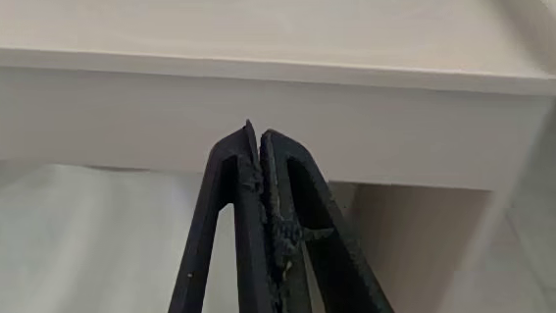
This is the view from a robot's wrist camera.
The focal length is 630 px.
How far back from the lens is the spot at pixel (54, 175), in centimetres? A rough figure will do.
About 60 centimetres.
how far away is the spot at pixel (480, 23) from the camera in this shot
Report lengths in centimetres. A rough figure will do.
Its depth is about 48 centimetres.
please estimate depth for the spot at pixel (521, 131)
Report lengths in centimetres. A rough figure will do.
Close to 46 centimetres.
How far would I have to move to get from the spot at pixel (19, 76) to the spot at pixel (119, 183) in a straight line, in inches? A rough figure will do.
It's about 8 inches.
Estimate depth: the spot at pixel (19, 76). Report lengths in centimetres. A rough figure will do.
I'd estimate 41 centimetres.
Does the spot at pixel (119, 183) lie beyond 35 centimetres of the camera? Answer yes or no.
Yes.
